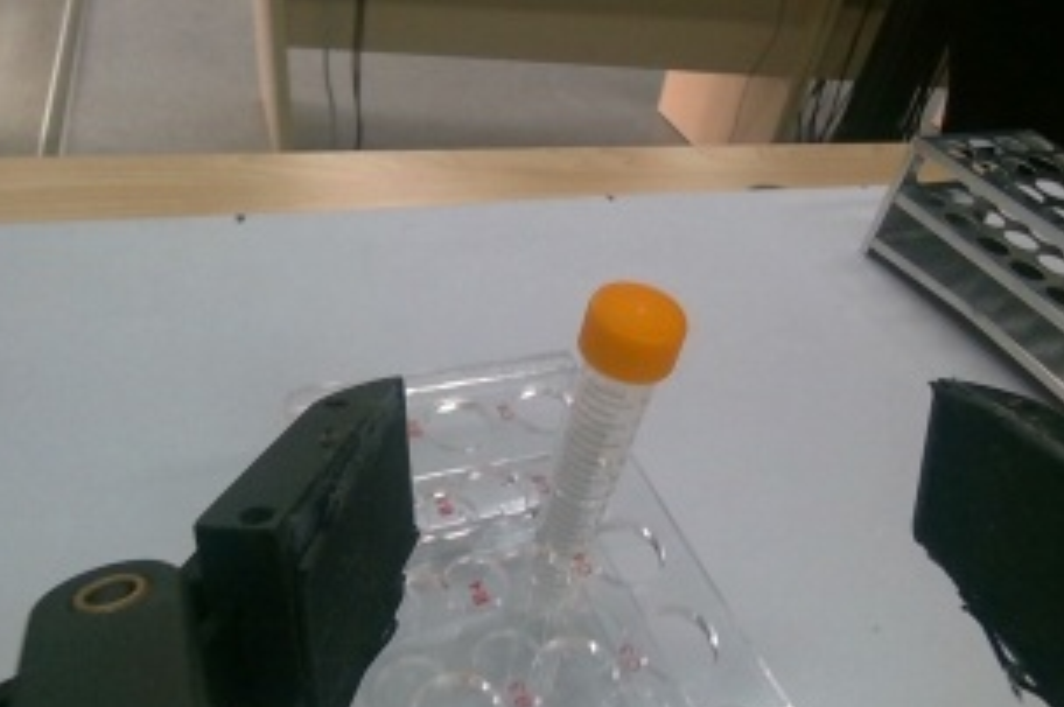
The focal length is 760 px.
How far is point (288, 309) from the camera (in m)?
0.318
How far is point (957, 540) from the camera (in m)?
0.094
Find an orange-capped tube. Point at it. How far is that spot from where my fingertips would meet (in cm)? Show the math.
Where the fingertips would meet: at (655, 430), depth ≈ 11.2 cm
Orange-capped tube: at (631, 337), depth ≈ 14.9 cm
Ahead = object depth − fingertip depth = 14.9 − 11.2 = 3.7 cm
Right of the fingertips ≈ -0.1 cm
Down from the fingertips ≈ -1.7 cm
Total distance = √(ahead² + right² + down²) = √(3.7² + (-0.1)² + (-1.7)²) = 4.1 cm
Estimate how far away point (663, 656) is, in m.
0.159
